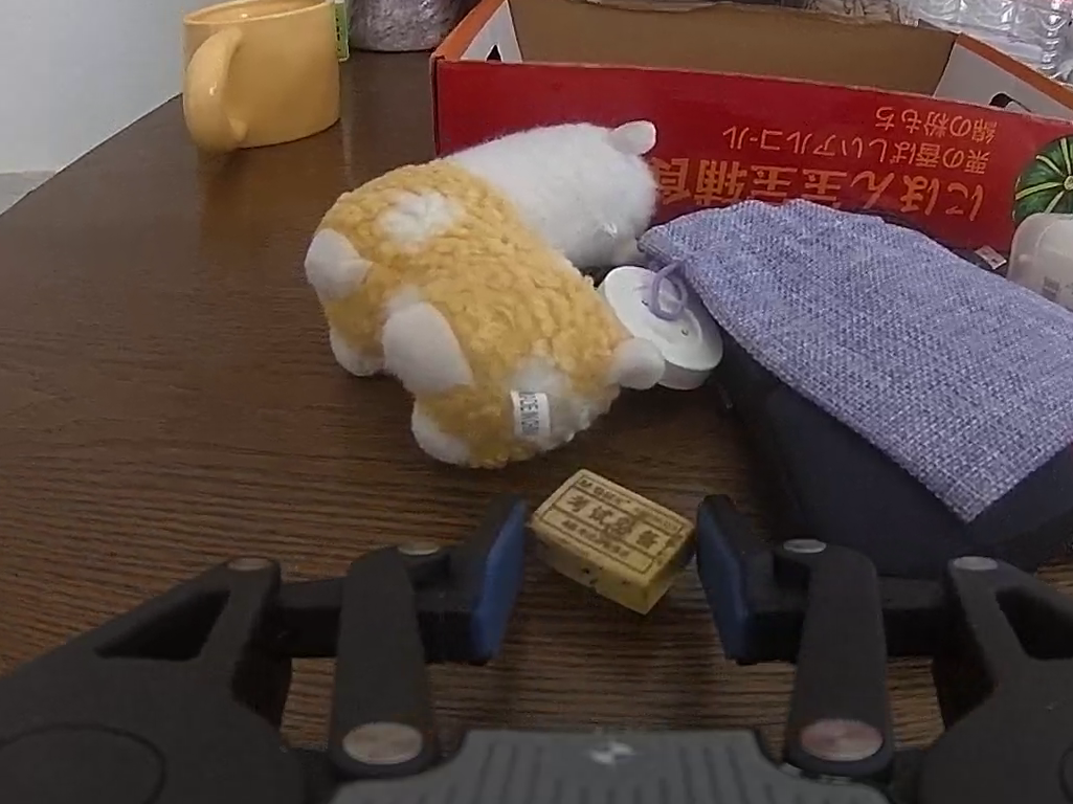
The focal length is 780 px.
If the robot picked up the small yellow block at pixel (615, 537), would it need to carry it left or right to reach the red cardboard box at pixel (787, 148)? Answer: right
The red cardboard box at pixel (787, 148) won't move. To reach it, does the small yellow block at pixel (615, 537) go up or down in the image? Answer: up
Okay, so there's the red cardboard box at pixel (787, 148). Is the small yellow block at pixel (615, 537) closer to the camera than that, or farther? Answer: closer
